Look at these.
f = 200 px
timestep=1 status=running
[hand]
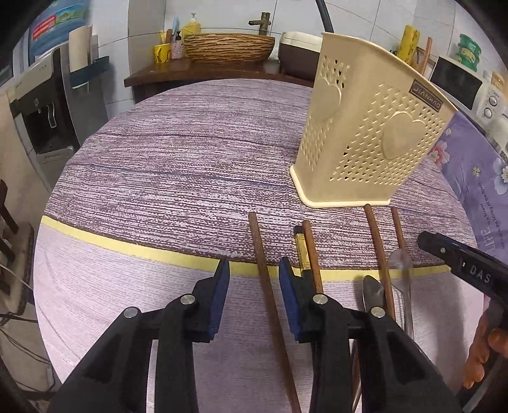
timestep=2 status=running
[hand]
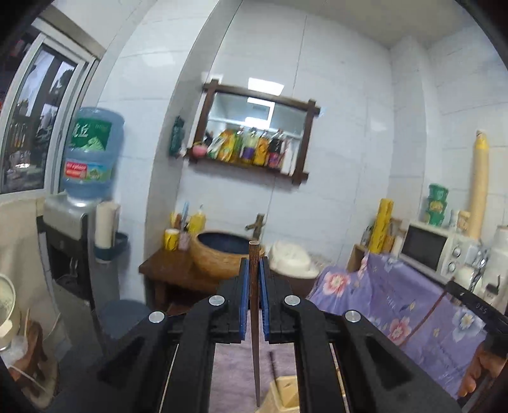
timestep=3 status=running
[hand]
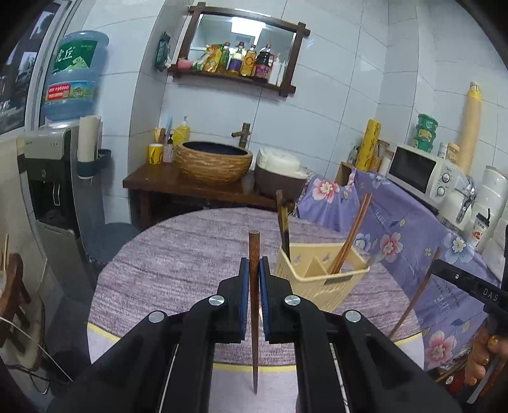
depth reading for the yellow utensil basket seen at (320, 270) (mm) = 285
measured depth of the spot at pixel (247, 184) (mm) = 953
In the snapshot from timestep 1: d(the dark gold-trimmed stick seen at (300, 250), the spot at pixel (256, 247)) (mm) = 36
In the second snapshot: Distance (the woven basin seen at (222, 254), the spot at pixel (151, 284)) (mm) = 469
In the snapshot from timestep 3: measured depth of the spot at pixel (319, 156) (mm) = 1280
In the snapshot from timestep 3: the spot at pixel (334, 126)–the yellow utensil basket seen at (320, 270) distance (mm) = 1225
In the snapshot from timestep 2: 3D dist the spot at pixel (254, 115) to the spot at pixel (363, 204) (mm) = 984
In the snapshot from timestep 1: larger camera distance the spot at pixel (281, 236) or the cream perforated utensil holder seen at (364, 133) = spot at pixel (281, 236)
